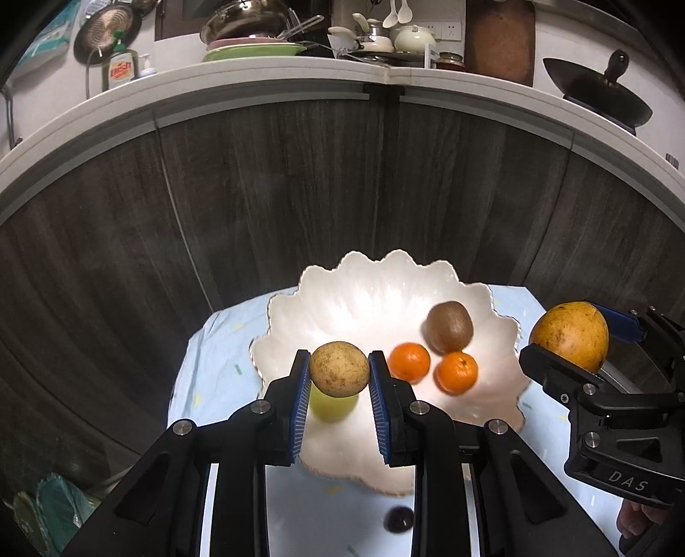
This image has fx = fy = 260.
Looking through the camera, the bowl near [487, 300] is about 28.7 centimeters away.
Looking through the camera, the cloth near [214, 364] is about 28.5 centimeters away.
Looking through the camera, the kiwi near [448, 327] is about 27.4 centimeters away.
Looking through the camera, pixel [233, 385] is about 26.8 centimeters away.
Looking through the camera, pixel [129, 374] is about 35.2 centimeters away.
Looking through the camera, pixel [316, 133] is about 40.2 centimeters away.
